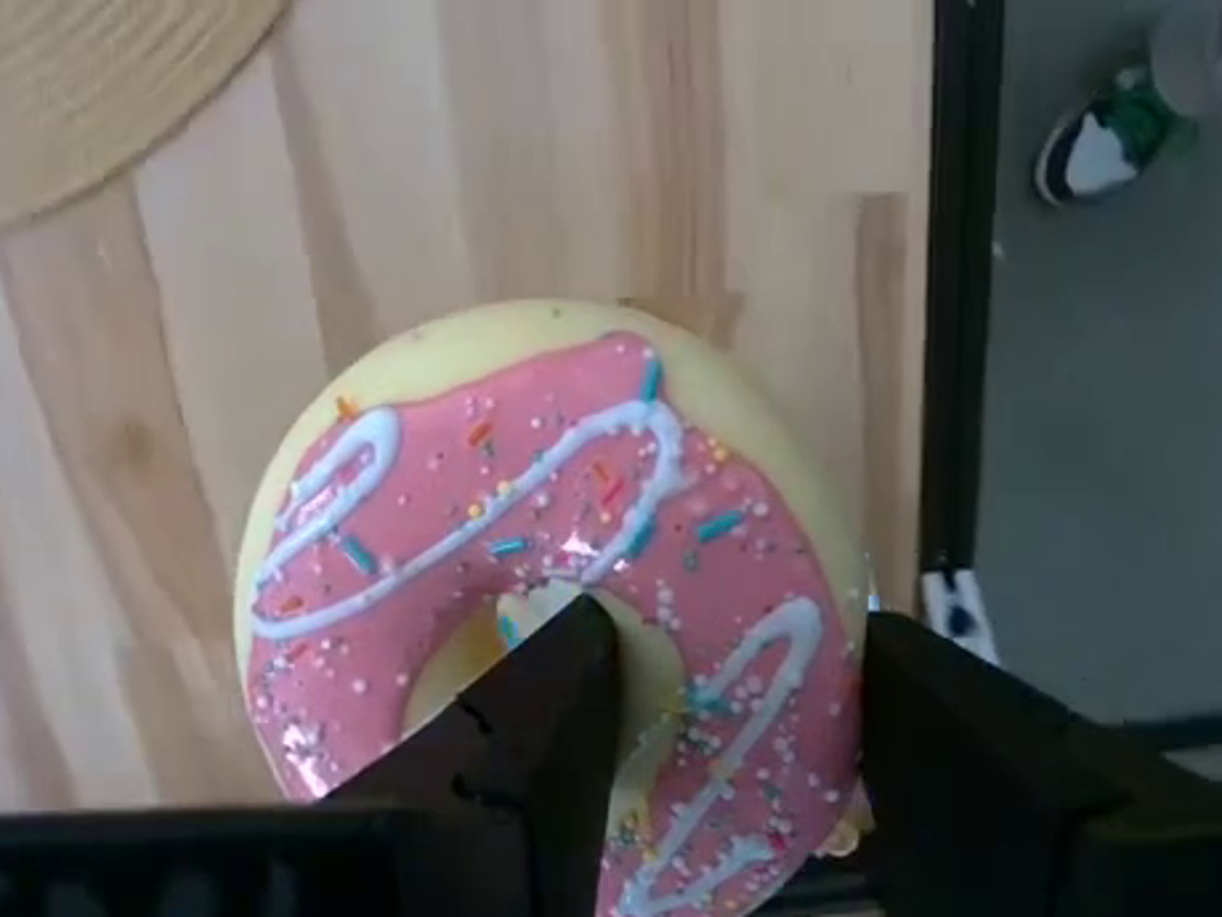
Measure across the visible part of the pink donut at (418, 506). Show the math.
Real size: about 7.3 cm
Edges: (235, 632), (864, 625)
Apparent size = sqrt((864 - 235)^2 + (632 - 625)^2) = 629 px
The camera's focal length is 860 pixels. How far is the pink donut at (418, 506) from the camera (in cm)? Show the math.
Distance = focal length * real size / apparent size = 860 * 7.3 / 629 = 10.0 cm
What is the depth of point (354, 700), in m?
0.10
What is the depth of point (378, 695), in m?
0.10
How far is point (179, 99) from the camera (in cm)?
23.3
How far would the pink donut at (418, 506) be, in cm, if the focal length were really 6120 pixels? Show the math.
Distance = focal length * real size / apparent size = 6120 * 7.3 / 629 = 71.0 cm
